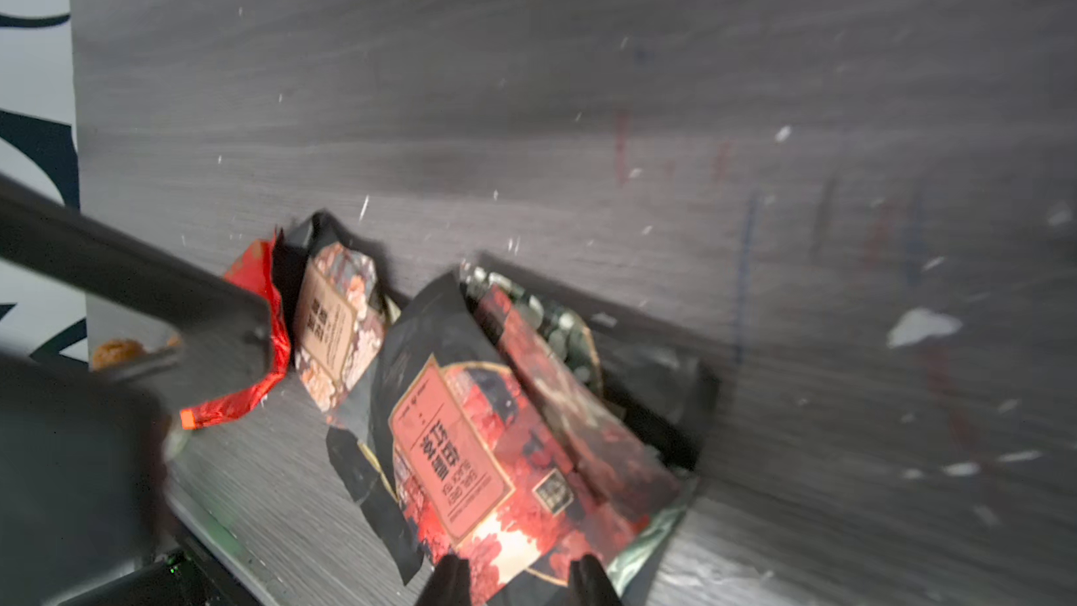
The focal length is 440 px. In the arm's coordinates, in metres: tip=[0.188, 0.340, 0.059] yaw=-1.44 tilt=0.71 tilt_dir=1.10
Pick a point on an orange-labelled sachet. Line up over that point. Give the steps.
Orange-labelled sachet: pixel (452, 465)
Going straight down, the gripper lands at: (580, 528)
Gap right in the picture ≈ -0.040 m
Gap up in the picture ≈ 0.008 m
Picture right, in the arm's axes = (cos(yaw), sin(yaw)) = (cos(-1.44), sin(-1.44)) = (0.130, -0.991)
Picture up, in the arm's axes = (-sin(yaw), cos(yaw)) = (0.991, 0.130)
Move = gap right × picture right + gap up × picture up = -0.040 × (0.130, -0.991) + 0.008 × (0.991, 0.130) = (0.003, 0.041) m
New position = tip + move = (0.188, 0.340) + (0.003, 0.041) = (0.191, 0.381) m
Length of the move = √(0.003² + 0.041²) = 0.041 m
Lined up already (within 0.02 m)? 0.041 ≥ 0.02, so no
